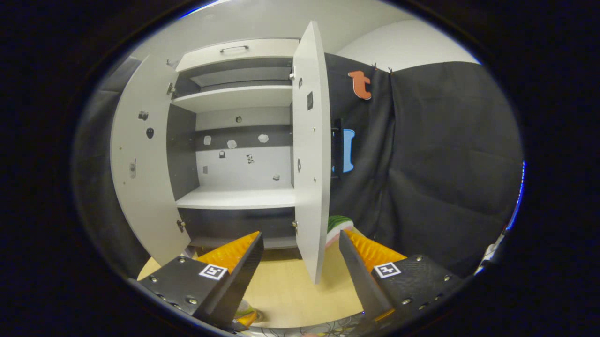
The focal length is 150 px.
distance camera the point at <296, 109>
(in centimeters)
39.0 centimeters
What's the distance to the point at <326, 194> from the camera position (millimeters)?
247 millimeters
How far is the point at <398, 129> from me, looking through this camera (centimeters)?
89.6 centimeters
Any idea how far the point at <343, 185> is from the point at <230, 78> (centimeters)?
99.2 centimeters
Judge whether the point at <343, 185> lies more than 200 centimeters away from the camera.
no
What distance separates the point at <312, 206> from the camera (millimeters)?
304 millimeters
